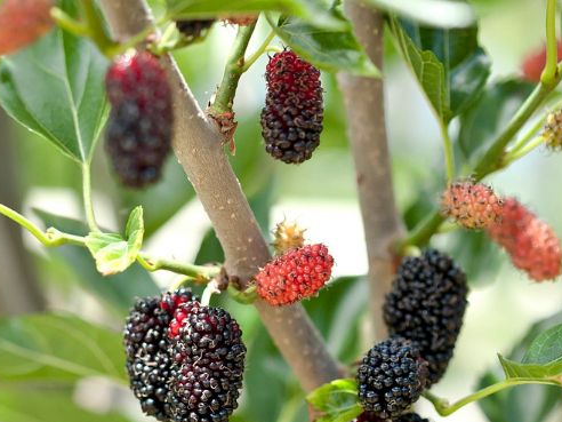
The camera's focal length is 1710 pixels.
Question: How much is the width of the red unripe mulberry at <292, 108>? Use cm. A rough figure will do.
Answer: 1

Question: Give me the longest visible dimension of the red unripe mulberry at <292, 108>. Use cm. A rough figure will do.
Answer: 2

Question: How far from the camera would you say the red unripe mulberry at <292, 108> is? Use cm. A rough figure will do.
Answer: 30

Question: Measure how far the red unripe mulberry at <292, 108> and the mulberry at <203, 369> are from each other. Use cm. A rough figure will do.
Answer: 5

